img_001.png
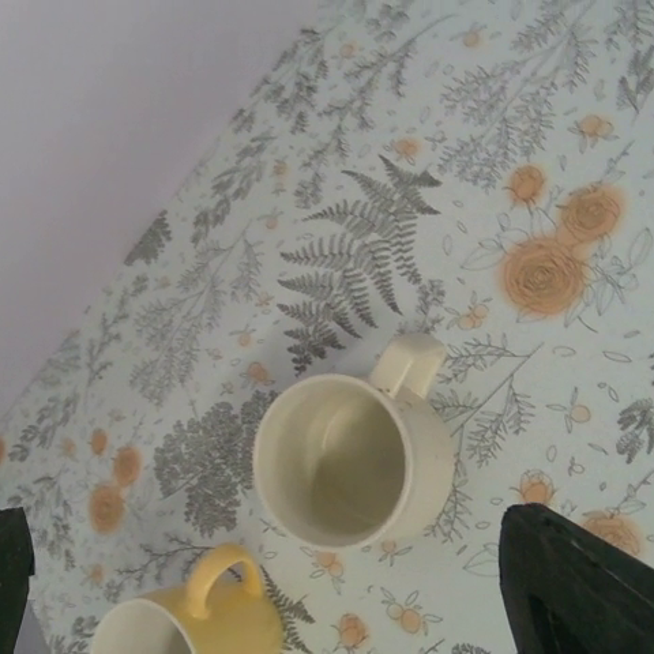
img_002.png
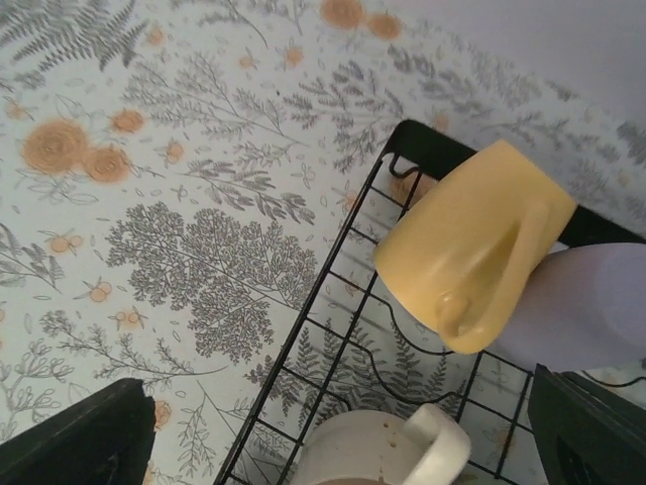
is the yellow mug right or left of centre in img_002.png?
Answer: Right
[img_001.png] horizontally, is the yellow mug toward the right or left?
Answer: Left
